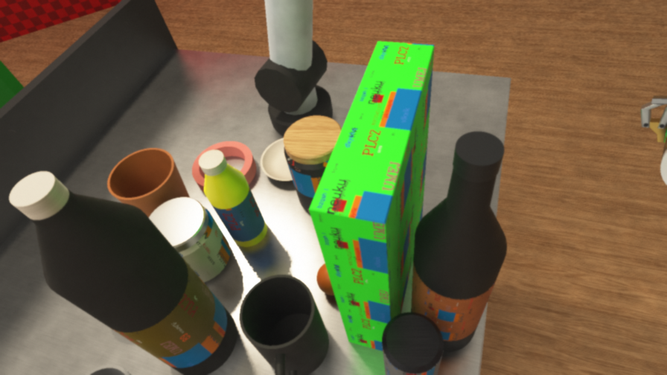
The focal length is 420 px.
i need the depth for the cup at (145, 178)
Answer in centimeters.
61.4 cm
How far is the box at (377, 190) from me, looking through this camera in centimeters?
28.5 cm
How far off is the spot at pixel (165, 248) from whoever took this picture in centimeters?
36.6 cm
what depth is the spot at pixel (659, 45) at
Answer in centimeters.
202.7 cm
I'd like the distance from the camera to the bottle at (126, 275). Answer in centimeters.
32.2 cm
what depth is the spot at pixel (406, 259) at
Answer in centimeters.
45.6 cm
For the log: distance between the bottle at (126, 275) and the box at (377, 190) in centimeters?
20.4 cm
Checking: how far is the spot at pixel (190, 345) from my camera right now in centimeters?
43.2 cm
